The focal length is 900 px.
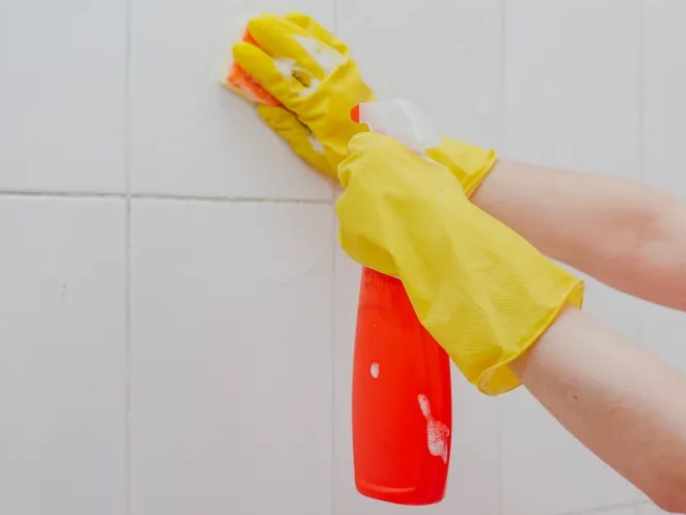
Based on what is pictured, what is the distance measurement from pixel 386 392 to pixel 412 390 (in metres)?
0.02

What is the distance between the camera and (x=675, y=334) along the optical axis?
3.80 ft

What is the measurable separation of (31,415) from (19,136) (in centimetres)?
25

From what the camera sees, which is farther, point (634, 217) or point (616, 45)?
point (616, 45)

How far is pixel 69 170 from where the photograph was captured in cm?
82

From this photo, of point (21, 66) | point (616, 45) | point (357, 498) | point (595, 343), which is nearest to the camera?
point (595, 343)

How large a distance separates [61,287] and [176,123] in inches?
7.3

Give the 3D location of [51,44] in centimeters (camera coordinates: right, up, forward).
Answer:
(-26, 19, 81)

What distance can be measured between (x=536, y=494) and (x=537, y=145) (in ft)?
1.35

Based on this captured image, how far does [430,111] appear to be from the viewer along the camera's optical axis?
982 mm

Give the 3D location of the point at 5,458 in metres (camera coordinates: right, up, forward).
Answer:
(-0.30, -0.18, 0.79)

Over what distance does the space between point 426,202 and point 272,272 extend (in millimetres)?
258

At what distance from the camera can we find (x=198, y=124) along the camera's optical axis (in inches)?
34.3

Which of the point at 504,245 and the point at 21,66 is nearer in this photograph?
the point at 504,245

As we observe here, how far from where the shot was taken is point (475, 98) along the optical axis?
1012 mm

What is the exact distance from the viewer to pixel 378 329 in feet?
2.53

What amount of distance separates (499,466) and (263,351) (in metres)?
0.32

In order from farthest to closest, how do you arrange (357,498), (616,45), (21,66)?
(616,45) → (357,498) → (21,66)

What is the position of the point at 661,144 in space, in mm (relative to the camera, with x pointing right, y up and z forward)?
(411, 145, 1151)

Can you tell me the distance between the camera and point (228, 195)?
34.8 inches

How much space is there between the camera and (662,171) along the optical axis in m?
1.15

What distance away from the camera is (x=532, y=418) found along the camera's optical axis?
41.3 inches

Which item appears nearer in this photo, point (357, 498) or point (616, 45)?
point (357, 498)
